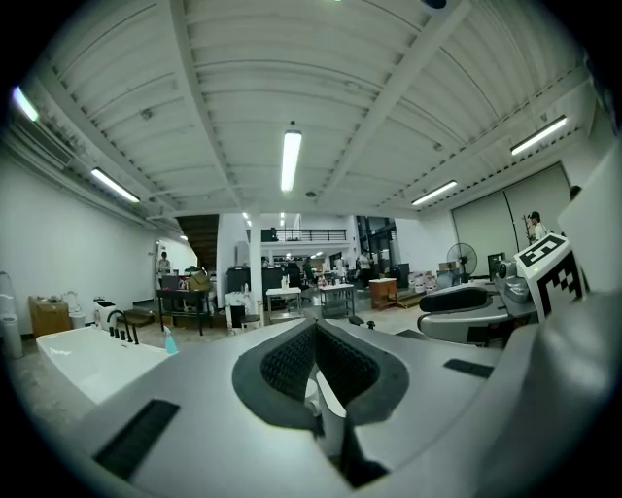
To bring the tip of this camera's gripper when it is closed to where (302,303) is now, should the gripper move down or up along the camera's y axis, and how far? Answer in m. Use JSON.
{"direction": "down", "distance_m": 1.511}

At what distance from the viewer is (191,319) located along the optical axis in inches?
98.55

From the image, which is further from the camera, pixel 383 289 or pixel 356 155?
pixel 383 289

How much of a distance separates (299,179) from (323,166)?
1.830 ft

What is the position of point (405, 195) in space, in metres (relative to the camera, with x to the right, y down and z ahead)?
(2.476, -1.377, 3.458)

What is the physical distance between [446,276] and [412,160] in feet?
10.713

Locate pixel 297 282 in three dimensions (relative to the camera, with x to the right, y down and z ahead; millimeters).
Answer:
(-444, 1012, 4118)

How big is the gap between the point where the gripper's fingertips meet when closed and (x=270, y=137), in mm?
2242

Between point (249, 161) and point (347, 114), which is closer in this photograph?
point (347, 114)

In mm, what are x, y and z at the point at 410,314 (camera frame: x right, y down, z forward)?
(2167, 1508, 2768)

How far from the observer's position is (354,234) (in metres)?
4.913

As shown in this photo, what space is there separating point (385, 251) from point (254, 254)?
173.22 inches

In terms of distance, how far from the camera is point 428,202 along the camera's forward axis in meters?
3.928

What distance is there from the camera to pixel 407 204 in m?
4.014

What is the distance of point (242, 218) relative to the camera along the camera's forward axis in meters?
4.701

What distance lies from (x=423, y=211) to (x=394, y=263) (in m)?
2.135

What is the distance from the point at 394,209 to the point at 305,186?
3.107 meters

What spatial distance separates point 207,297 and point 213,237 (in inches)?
72.70

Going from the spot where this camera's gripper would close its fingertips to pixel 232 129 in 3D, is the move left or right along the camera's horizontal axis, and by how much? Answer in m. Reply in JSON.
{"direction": "left", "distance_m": 1.020}

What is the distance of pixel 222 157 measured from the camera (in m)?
1.757

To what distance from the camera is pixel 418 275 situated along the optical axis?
415.5cm

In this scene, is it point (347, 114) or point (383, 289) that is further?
point (383, 289)

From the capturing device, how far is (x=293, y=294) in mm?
2985

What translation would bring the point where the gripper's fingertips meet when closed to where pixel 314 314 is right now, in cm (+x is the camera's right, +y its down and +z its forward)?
(1.5, 156.9, 323.7)

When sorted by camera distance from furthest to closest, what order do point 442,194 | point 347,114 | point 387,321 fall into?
1. point 442,194
2. point 387,321
3. point 347,114

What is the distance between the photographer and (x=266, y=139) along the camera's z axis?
5.513 ft

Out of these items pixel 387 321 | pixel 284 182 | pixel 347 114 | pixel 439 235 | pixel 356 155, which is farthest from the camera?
pixel 439 235
